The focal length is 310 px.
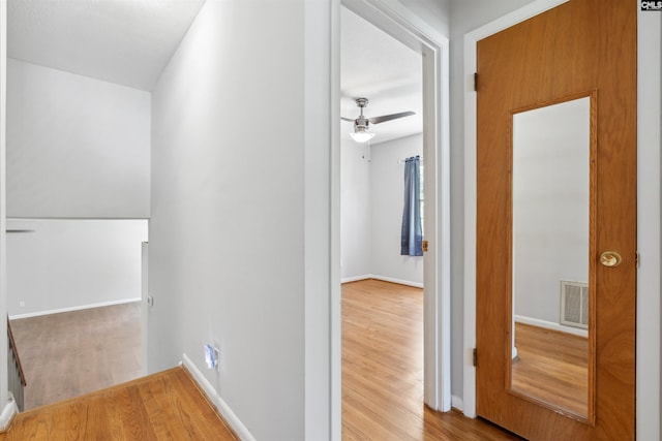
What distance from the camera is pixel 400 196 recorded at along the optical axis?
5781 mm

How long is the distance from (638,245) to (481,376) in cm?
98

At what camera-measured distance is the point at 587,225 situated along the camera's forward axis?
53.8 inches

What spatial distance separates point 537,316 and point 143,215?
3.50 m

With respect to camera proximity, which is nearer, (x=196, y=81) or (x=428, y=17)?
(x=428, y=17)

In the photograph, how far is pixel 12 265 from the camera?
18.4 feet

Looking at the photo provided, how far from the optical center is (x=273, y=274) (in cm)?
125

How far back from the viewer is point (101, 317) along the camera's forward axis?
6074 millimetres

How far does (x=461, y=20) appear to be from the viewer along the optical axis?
5.89ft

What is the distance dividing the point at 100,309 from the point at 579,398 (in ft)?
25.9

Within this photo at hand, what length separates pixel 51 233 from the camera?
601 cm

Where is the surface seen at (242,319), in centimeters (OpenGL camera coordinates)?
(-42, -47, -148)

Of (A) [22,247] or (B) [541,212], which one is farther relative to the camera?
(A) [22,247]

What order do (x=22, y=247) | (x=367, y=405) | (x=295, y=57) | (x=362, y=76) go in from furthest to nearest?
(x=22, y=247) > (x=362, y=76) > (x=367, y=405) > (x=295, y=57)

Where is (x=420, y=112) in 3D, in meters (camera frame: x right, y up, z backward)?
(1.21, 1.47, -4.19)

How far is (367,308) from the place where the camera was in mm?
4141

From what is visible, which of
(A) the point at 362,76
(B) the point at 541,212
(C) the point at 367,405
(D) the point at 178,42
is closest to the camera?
(B) the point at 541,212

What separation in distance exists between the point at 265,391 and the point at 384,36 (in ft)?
8.21

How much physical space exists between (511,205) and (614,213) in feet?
1.32

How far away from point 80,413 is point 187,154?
1625 millimetres

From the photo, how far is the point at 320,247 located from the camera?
113cm

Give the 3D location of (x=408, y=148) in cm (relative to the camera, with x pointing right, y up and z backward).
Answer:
(139, 131, -560)

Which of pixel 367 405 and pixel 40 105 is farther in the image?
pixel 40 105
